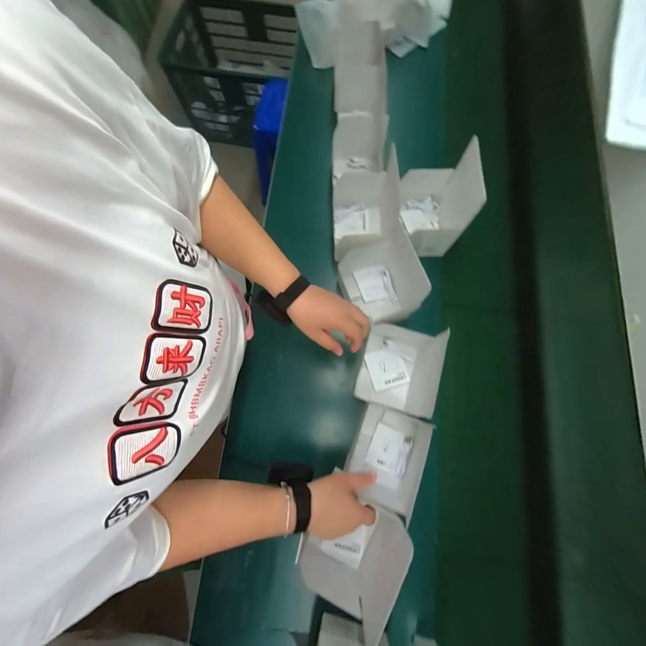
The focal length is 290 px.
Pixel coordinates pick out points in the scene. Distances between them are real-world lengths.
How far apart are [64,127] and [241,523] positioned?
44.1cm

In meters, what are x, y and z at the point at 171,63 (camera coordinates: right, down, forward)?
(-0.684, -1.166, 1.285)

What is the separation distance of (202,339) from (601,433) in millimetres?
774

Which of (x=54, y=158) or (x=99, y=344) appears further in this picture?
(x=99, y=344)

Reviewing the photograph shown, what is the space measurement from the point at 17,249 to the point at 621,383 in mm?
866

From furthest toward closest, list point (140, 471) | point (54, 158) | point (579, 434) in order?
point (579, 434) → point (140, 471) → point (54, 158)

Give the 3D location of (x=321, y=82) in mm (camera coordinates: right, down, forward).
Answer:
(-3, -715, 850)

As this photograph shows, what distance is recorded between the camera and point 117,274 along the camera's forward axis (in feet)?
0.592

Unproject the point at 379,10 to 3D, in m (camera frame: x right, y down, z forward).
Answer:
(0.137, -0.760, 0.695)

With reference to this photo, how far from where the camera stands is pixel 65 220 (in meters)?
0.155

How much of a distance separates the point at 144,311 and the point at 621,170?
1.290 feet

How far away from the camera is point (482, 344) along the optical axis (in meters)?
0.681

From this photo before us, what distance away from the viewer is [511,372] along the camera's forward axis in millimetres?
659

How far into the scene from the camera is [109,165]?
0.561 ft

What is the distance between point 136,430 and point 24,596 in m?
0.107

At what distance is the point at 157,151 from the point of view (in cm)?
22.5

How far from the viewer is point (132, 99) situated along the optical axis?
208 mm

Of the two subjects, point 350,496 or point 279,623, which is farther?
point 279,623

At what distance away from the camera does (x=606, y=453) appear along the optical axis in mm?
570

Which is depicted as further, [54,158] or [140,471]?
[140,471]

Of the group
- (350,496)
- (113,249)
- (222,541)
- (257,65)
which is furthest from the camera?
(257,65)

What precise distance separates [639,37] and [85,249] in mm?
441

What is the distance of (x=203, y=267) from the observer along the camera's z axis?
10.21 inches
